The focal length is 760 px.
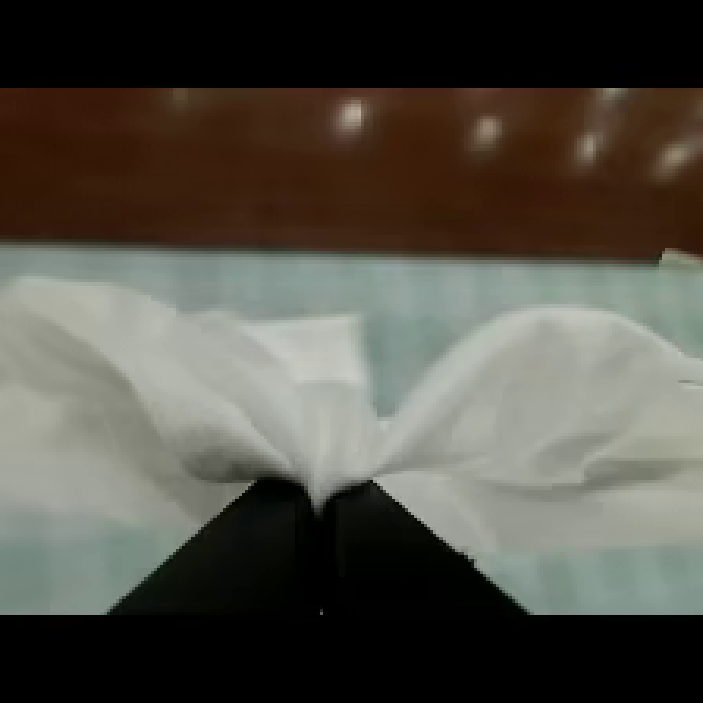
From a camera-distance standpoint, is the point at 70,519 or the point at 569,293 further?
the point at 569,293

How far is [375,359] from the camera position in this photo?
71.0 cm

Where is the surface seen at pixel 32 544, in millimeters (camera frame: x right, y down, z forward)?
(-209, 128, 534)

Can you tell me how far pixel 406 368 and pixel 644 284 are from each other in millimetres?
384

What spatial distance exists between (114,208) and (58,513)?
275 mm

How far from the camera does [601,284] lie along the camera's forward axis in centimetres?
88.7

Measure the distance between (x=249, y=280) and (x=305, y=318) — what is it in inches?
2.45

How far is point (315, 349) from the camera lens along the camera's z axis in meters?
0.684

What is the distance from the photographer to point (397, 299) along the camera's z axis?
750 mm

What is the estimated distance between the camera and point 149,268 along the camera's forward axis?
0.650 meters

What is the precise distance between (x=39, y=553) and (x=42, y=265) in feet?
0.752

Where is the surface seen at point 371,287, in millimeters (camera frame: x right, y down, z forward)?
(44, -76, 743)

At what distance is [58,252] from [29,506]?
0.210 meters

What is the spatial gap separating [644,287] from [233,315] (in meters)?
0.535

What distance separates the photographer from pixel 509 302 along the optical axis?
32.00 inches

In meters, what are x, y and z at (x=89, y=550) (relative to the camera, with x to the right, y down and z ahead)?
(-0.172, 0.136, 0.546)

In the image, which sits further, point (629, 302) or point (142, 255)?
point (629, 302)

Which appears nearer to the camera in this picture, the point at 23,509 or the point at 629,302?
the point at 23,509

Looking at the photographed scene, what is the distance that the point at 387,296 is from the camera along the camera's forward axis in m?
0.747

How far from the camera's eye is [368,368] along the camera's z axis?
704 mm

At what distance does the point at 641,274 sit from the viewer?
926mm
